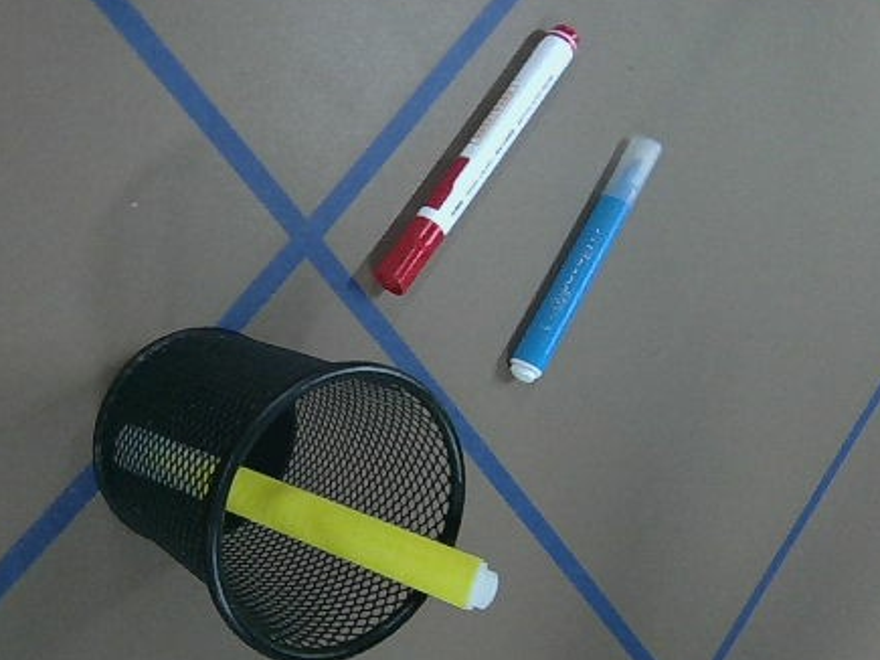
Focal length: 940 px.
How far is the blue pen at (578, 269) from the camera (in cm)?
46.3
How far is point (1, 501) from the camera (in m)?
0.312
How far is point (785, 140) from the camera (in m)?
0.526
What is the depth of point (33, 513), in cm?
31.8
